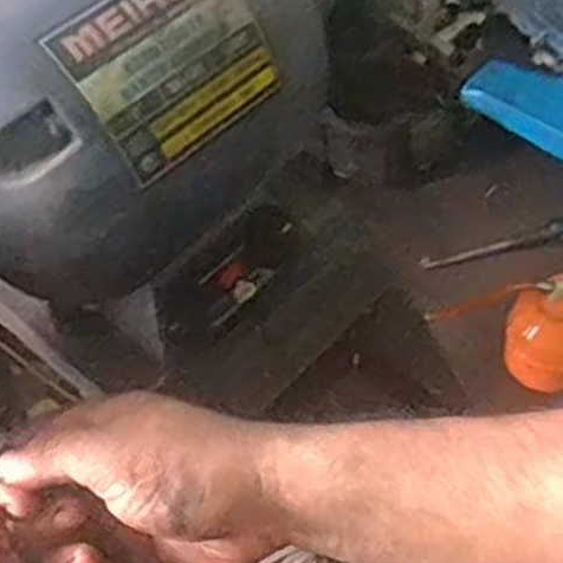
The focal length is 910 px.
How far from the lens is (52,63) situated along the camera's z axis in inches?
13.04

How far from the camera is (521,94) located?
845mm

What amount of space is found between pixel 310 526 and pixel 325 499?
0.019 m

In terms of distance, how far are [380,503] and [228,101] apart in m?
0.168

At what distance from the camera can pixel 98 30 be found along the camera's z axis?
340mm

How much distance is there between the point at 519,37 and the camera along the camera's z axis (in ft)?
2.794

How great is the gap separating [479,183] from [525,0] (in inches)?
6.71

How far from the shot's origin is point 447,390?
2.637 feet

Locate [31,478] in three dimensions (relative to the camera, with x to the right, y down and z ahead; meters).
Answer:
(-0.097, 0.078, 0.362)

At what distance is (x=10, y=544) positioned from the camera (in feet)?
1.233

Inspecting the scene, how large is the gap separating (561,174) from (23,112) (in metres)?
0.632

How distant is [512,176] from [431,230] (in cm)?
9.6

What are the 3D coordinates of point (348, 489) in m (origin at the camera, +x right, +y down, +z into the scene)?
(0.026, 0.082, 0.351)

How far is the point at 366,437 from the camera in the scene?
0.359m

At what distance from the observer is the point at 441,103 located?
2.877 ft

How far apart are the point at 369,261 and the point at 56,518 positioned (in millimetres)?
503

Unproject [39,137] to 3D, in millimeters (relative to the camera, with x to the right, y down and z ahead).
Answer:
(-84, -50, 338)

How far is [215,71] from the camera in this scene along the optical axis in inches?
14.19
